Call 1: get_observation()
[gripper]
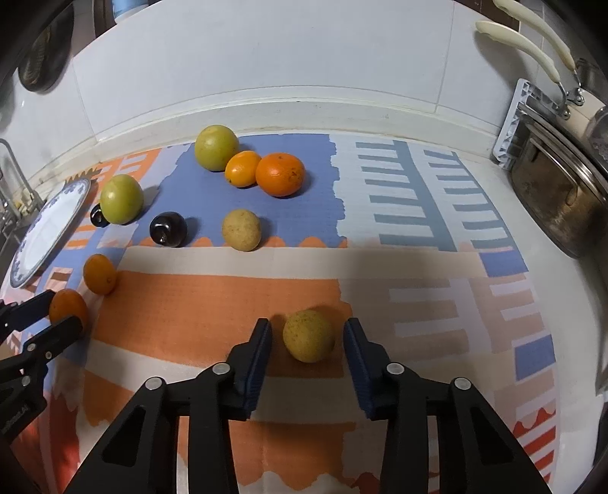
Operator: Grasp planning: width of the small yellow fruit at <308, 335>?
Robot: ~2.6 centimetres
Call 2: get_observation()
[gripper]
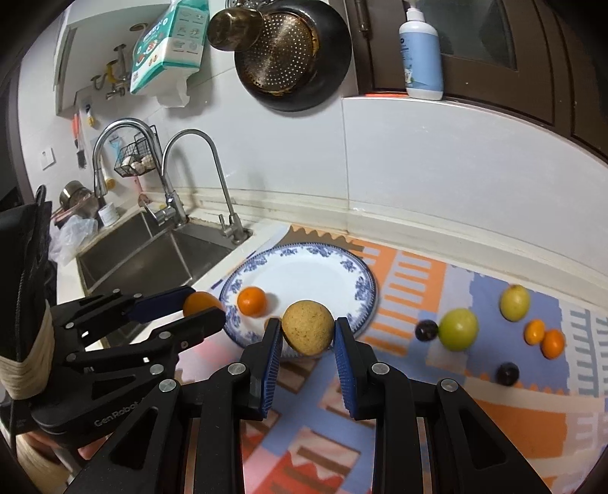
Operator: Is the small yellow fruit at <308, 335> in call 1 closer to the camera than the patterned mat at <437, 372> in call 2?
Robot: yes
